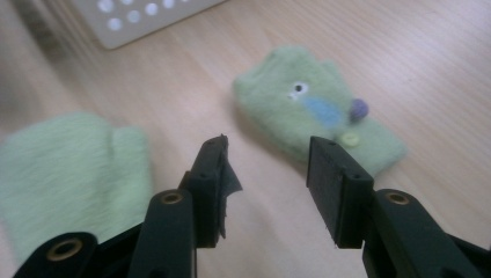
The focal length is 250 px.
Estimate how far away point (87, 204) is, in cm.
13.2
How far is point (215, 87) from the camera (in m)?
0.191
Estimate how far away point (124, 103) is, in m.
0.181
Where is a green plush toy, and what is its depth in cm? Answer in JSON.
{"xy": [295, 99], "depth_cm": 16.4}
